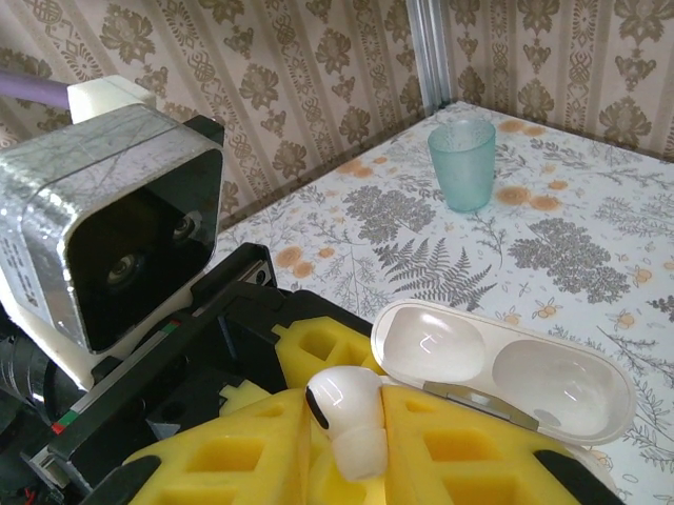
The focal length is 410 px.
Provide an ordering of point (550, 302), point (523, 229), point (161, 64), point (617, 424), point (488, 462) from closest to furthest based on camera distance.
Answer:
point (488, 462)
point (617, 424)
point (550, 302)
point (523, 229)
point (161, 64)

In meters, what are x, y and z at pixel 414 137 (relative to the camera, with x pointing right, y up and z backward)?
(0.129, 0.199, -0.712)

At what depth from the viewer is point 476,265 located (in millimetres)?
458

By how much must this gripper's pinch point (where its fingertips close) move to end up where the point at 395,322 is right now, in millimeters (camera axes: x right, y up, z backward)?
(13, 17, -14)

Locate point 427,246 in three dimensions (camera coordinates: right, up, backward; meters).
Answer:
(0.106, 0.007, -0.504)

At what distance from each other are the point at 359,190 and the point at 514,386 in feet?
1.83

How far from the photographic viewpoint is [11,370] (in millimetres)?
134

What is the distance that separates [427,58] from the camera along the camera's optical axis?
76.8cm

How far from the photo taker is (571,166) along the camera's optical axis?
1.756 feet

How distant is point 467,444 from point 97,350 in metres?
0.08

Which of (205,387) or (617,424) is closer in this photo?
(617,424)

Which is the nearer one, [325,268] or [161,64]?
[325,268]

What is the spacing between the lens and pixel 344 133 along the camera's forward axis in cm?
77.7

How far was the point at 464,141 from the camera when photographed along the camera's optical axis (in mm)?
507

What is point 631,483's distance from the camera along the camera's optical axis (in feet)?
0.91

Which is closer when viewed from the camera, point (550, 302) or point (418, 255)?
point (550, 302)

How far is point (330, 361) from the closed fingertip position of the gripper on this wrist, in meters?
0.03

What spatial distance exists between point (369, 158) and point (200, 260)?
62.4 centimetres

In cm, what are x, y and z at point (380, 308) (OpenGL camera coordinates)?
(4.5, -6.2, -45.3)

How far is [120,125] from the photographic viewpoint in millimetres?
82

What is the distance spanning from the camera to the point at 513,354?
96 mm

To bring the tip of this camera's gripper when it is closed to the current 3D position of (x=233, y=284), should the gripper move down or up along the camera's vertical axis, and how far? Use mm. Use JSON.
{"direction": "up", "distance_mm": 25}

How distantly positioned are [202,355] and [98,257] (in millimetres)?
56

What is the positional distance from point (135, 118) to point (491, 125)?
18.21 inches

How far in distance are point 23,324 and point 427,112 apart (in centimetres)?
84.5

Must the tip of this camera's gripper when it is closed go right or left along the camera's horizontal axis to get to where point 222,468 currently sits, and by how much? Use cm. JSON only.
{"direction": "left", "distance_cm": 2.2}

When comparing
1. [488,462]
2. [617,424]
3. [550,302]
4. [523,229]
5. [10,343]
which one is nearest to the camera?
[488,462]
